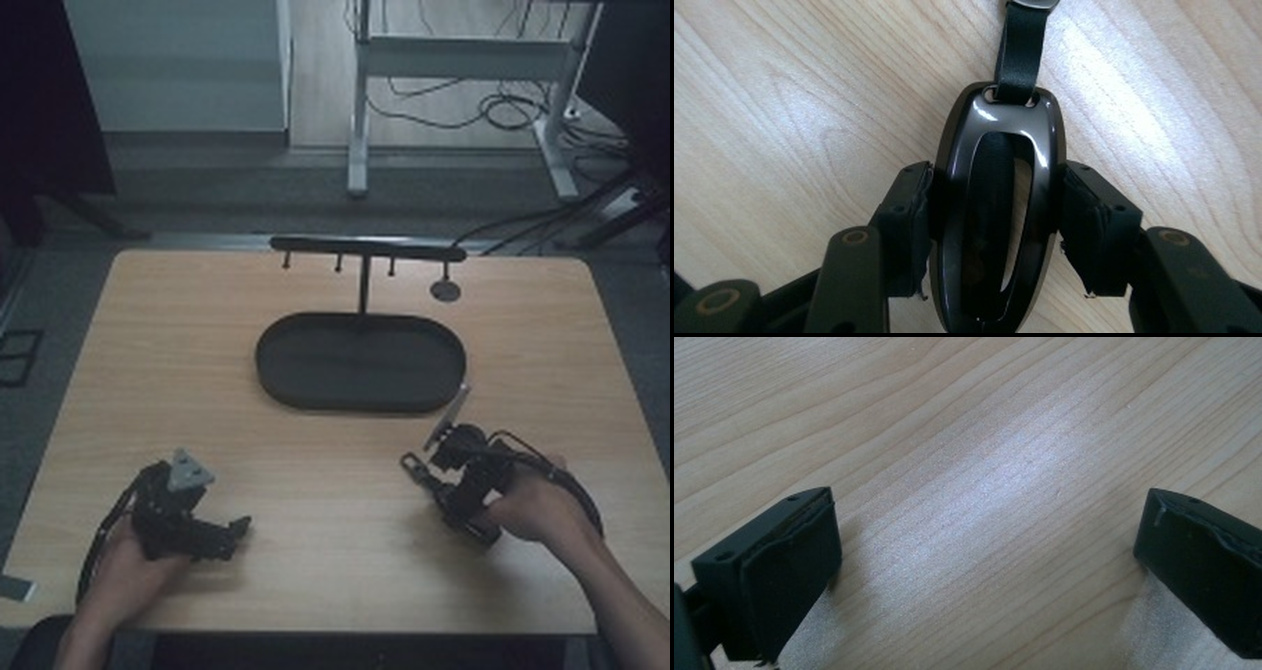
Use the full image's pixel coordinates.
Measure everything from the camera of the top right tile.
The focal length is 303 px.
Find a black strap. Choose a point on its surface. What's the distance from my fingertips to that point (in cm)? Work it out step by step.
Where the fingertips would meet: pixel (991, 183), depth ≈ 11.2 cm
Black strap: pixel (1021, 42), depth ≈ 7.9 cm
Forward = object depth − fingertip depth = 7.9 − 11.2 = -3.3 cm
Right of the fingertips ≈ 0.5 cm
Down from the fingertips ≈ -3.9 cm
Distance = √(forward² + right² + down²) = √((-3.3)² + 0.5² + (-3.9)²) = 5.1 cm
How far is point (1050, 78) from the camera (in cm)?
10.7
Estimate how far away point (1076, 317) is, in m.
0.129
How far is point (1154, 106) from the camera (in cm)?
10.7
